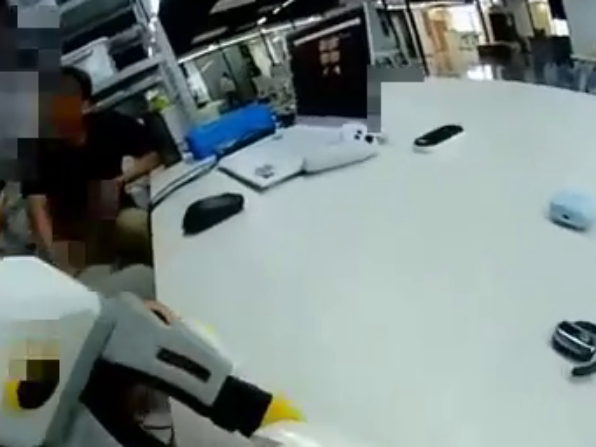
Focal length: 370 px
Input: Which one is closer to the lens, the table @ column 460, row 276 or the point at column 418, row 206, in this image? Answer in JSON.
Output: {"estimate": "table @ column 460, row 276"}
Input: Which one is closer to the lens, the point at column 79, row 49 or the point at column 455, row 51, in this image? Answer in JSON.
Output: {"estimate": "point at column 79, row 49"}
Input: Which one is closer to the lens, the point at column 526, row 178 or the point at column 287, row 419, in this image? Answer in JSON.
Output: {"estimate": "point at column 287, row 419"}
